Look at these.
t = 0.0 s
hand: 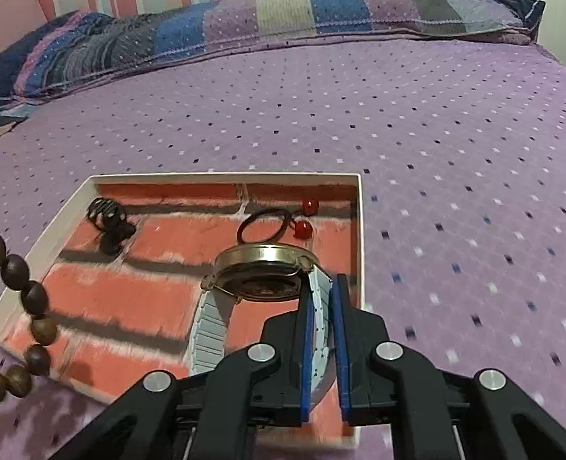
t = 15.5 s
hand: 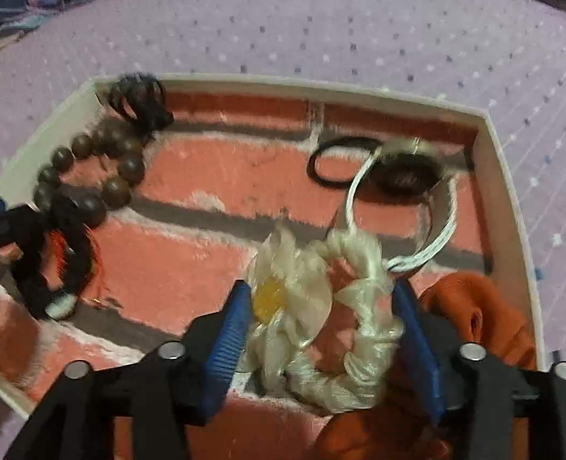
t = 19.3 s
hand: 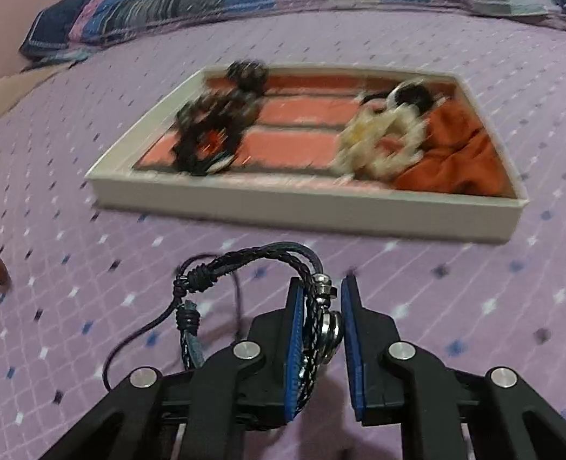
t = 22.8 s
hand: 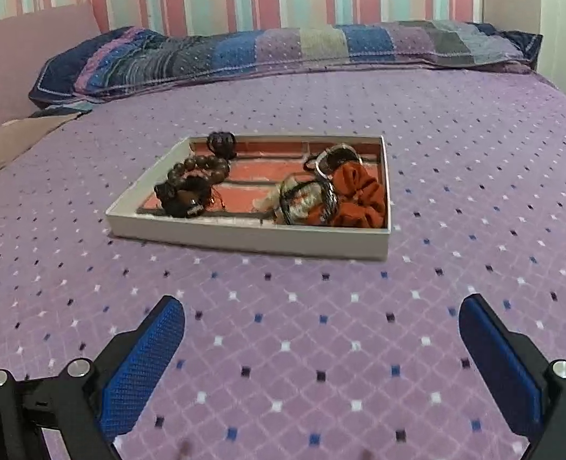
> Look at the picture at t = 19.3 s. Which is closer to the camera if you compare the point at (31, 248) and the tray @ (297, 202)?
The tray @ (297, 202)
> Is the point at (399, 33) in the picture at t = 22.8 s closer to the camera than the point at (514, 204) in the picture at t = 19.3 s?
No
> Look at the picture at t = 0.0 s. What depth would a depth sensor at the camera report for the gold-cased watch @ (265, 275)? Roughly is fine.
~12 centimetres
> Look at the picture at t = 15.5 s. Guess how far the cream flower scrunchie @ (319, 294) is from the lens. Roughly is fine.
~12 centimetres
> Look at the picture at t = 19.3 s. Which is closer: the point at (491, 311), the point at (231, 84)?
The point at (491, 311)
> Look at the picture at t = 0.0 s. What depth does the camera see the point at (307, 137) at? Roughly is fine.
~44 centimetres
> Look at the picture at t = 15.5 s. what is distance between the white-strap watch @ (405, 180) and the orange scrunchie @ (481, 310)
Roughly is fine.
~9 centimetres
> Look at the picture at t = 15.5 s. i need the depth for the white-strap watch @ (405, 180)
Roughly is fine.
~17 centimetres
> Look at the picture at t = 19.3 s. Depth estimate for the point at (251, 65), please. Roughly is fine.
~36 centimetres
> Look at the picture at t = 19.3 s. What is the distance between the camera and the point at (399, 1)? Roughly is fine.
~81 centimetres
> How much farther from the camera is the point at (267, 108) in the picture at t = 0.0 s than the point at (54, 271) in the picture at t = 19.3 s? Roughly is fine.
31 centimetres
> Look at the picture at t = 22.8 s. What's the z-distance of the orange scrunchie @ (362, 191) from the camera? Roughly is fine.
~36 centimetres
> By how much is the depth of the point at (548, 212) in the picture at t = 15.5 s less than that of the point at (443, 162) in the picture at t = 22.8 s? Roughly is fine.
28 centimetres
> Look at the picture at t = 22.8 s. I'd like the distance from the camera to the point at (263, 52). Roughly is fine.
~108 centimetres
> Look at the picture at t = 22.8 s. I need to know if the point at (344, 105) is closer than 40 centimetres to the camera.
No
